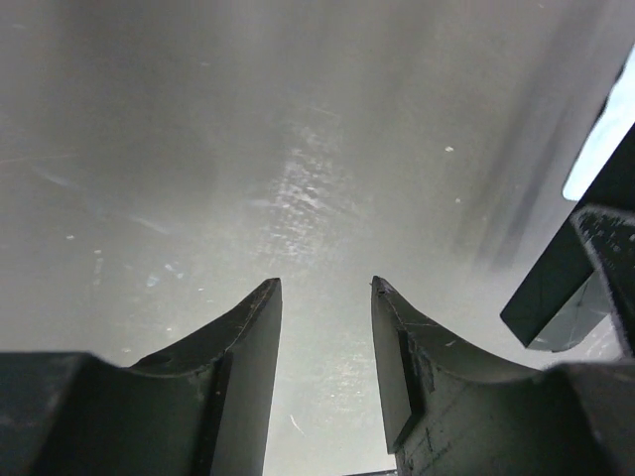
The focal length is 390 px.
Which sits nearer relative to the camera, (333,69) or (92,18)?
(92,18)

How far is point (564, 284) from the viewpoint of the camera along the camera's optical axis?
0.192 meters

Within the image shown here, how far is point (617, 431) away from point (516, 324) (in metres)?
0.209

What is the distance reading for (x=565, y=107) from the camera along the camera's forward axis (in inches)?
8.79

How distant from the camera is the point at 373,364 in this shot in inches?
10.88

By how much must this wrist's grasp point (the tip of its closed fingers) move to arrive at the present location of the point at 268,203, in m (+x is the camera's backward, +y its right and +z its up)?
(-0.039, -0.027, 0.036)

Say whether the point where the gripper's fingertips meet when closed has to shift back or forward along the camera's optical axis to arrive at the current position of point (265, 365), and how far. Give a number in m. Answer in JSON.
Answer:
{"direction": "back", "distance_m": 0.038}

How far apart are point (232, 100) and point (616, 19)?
0.209m

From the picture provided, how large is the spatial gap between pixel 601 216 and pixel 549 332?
7.2 cm

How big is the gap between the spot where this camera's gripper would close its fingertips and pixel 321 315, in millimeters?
92

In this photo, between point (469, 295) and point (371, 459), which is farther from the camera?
point (371, 459)

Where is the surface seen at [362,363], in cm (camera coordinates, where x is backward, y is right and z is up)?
(-27.2, 2.8, -8.8)

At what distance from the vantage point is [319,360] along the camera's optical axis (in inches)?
10.04

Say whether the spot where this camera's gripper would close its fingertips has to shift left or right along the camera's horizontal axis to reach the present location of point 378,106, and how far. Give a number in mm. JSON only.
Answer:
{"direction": "right", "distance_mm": 26}

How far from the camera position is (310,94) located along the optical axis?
6.69 inches

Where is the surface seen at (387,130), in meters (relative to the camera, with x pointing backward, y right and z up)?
(-0.191, 0.032, 0.053)

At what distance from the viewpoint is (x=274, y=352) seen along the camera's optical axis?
13.0 cm

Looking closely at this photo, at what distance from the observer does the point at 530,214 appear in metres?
0.257

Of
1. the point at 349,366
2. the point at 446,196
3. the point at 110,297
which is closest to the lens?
the point at 110,297

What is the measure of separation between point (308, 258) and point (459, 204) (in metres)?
0.097

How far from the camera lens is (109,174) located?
15.8 centimetres

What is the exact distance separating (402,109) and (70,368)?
7.15 inches

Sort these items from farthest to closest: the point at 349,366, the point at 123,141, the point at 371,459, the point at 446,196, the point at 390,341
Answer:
the point at 371,459, the point at 349,366, the point at 446,196, the point at 123,141, the point at 390,341

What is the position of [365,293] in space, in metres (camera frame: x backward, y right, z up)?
(-0.239, 0.027, -0.034)

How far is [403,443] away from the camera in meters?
0.090

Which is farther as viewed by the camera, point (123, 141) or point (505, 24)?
point (505, 24)

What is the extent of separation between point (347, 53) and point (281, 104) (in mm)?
36
